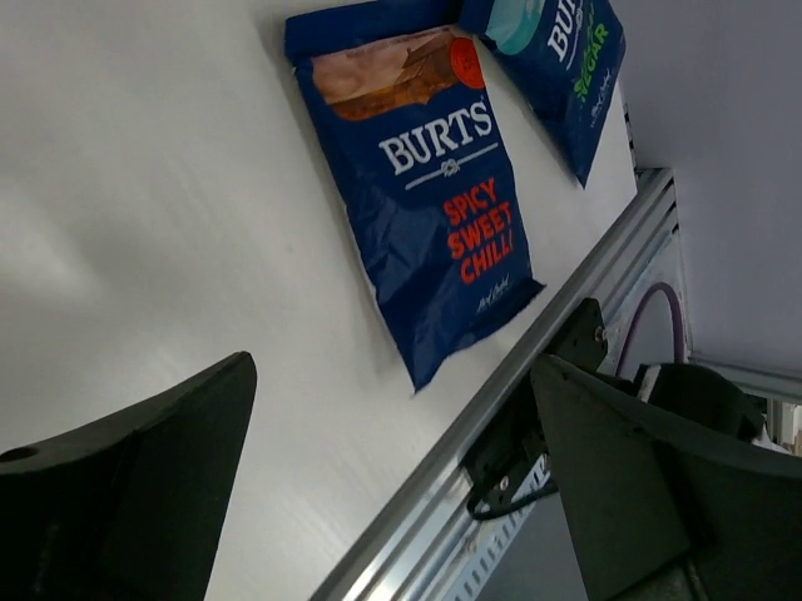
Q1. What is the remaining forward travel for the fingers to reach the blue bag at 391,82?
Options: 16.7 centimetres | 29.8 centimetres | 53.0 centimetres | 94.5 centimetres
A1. 16.7 centimetres

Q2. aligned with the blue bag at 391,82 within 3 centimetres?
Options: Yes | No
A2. Yes

